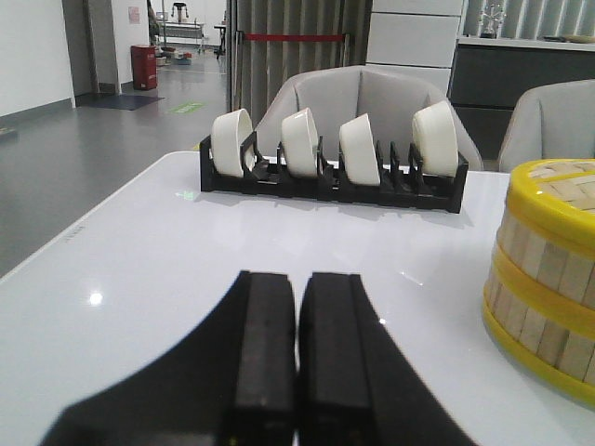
Along the camera's viewing axis, the rack seen at x=335, y=177 is 29.6 in out.
The Euclidean distance from the stacked baskets seen at x=548, y=279 to the rack seen at x=335, y=177 measures 16.9 in.
Seen from the camera, of the surface at x=575, y=410 and the surface at x=337, y=392 the further one is the surface at x=575, y=410.
Out of the surface at x=293, y=163 and the surface at x=549, y=190, closest to the camera is the surface at x=549, y=190.
The camera is separated from the stacked baskets seen at x=548, y=279 by 14.0 in.
In camera coordinates, the surface at x=572, y=377 has a depth of 13.8 in.
The surface at x=57, y=330 appears at a camera distance of 15.8 in.
